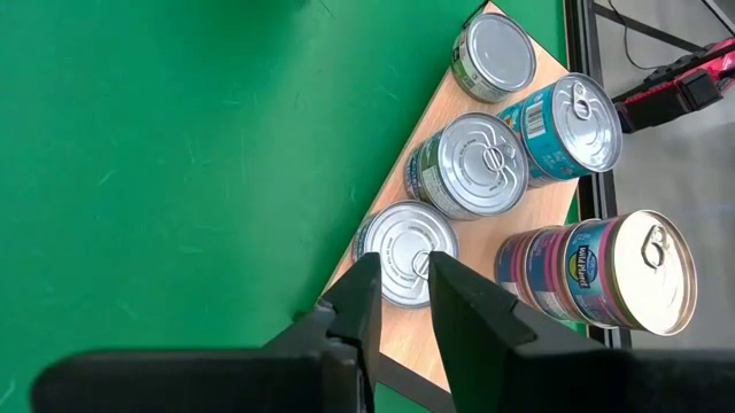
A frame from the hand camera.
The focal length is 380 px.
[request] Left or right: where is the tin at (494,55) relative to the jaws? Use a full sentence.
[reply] To line up with the tin at (494,55), the gripper must shift right.
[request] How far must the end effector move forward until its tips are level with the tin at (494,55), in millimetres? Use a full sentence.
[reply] The gripper's remaining advance to be level with the tin at (494,55) is 297mm.
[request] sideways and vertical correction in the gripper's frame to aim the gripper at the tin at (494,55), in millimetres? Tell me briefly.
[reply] The gripper should go 115mm right and 65mm up.
